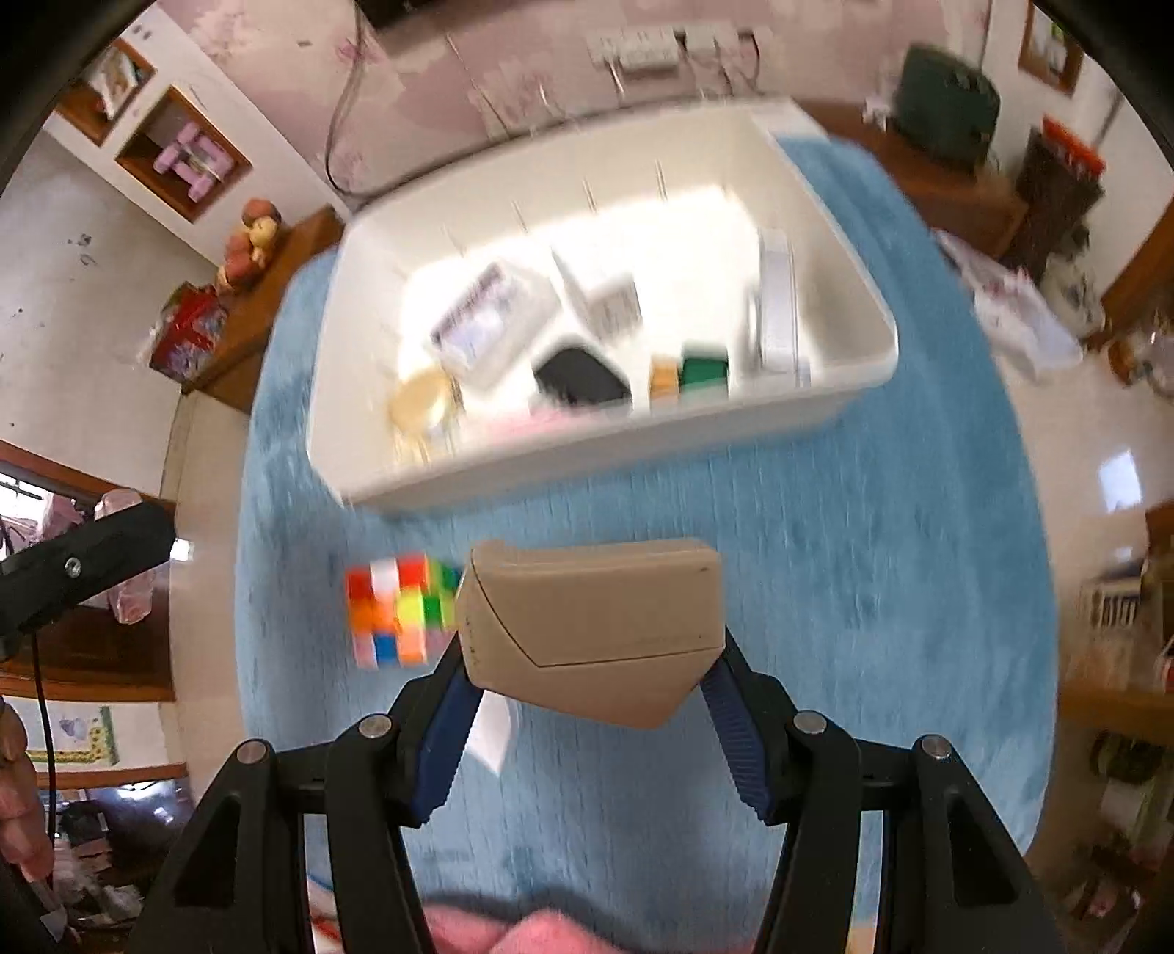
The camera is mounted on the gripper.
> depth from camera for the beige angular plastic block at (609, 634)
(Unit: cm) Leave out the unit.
9.1
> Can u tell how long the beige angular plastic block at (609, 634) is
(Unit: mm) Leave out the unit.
55
